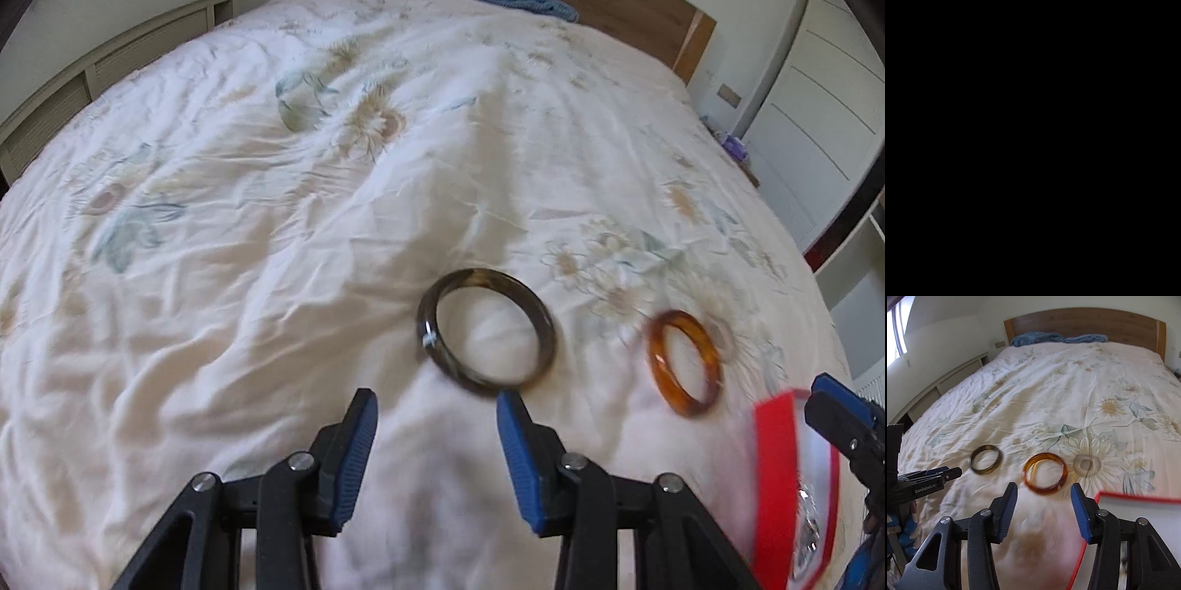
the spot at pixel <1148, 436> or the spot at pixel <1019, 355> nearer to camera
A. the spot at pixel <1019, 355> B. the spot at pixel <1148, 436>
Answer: B. the spot at pixel <1148, 436>
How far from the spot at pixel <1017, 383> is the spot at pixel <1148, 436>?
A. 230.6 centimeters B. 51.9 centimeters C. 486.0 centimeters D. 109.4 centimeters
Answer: B. 51.9 centimeters
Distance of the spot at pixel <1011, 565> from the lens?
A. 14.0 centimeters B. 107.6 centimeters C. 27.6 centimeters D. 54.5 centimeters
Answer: A. 14.0 centimeters
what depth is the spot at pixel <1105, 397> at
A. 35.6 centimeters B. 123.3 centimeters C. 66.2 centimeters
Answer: A. 35.6 centimeters
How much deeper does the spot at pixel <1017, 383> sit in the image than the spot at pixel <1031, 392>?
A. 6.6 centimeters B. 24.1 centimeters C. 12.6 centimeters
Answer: C. 12.6 centimeters
